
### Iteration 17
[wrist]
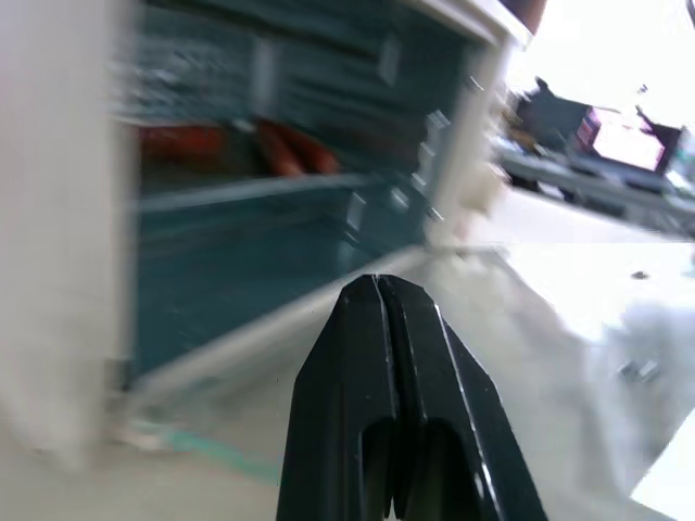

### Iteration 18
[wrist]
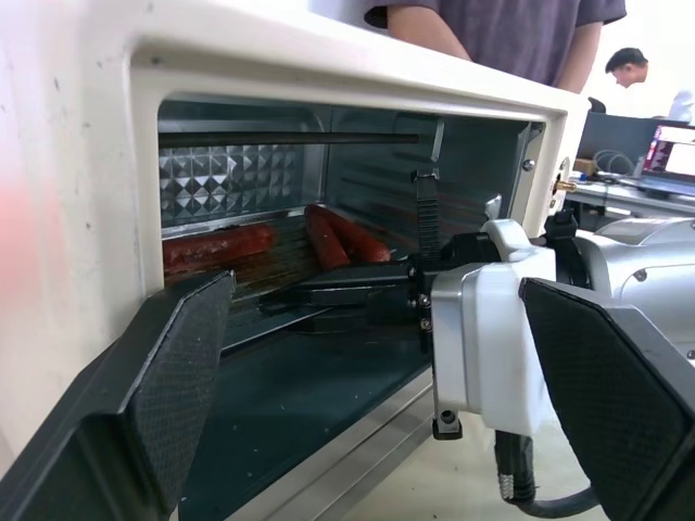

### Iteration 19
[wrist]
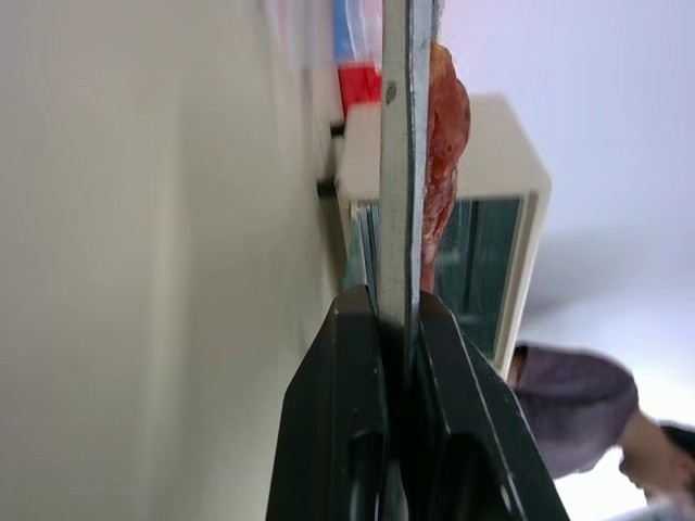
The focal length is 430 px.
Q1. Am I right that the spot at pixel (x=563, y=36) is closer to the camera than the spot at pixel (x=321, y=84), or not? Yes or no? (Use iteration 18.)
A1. No.

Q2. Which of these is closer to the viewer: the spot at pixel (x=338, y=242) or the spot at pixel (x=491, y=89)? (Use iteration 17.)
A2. spot at pixel (x=491, y=89)

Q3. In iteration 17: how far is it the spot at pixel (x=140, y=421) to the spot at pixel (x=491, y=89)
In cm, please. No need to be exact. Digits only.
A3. 31

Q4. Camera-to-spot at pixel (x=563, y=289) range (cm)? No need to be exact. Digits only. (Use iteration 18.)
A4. 9

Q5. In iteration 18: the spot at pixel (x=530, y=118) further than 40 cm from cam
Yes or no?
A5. No.

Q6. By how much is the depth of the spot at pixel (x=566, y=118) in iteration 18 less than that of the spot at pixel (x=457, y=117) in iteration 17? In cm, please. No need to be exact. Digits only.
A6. 7

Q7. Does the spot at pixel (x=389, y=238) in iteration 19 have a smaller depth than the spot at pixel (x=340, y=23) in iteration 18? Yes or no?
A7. Yes.

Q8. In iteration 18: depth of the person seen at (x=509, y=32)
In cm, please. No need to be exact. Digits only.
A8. 84

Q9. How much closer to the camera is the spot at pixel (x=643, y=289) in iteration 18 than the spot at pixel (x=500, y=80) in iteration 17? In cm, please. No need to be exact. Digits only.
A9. 16

